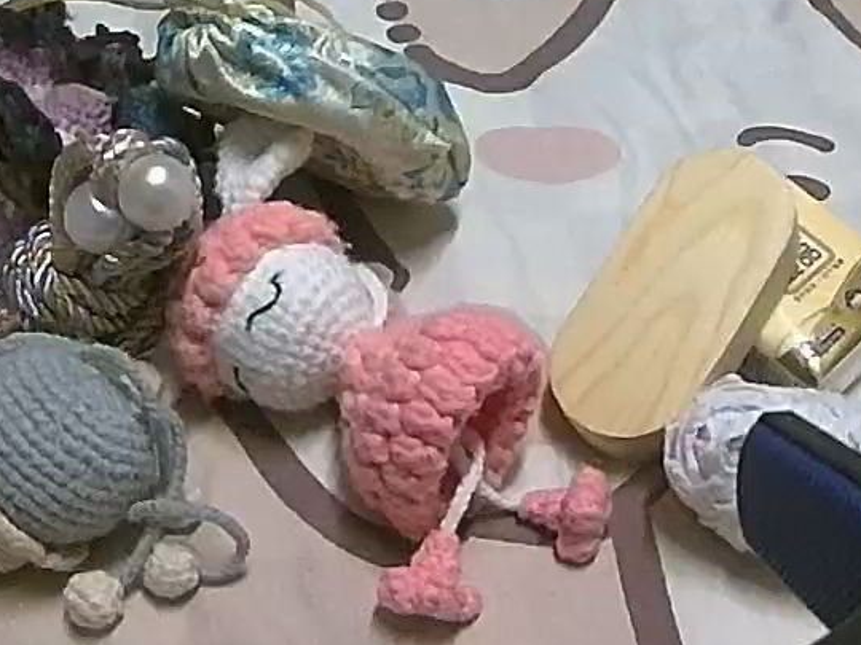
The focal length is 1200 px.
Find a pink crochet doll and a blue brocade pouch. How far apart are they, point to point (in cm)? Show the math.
Pink crochet doll: at (349, 354), depth: about 29.6 cm
Blue brocade pouch: at (334, 99), depth: about 31.9 cm
Difference in the image plane: about 6.5 cm
Depth difference = 31.9 - 29.6 = 2.3 cm
Straight-line distance = sqrt(difference in the image plane^2 + depth difference^2) = sqrt(6.5^2 + 2.3^2) = 6.9 cm
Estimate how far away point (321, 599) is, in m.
0.279
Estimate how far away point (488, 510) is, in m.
0.296
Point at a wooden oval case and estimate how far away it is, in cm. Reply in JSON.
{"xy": [675, 309], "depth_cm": 31.1}
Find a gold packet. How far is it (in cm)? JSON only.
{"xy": [842, 309], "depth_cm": 31.9}
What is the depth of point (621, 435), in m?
0.299
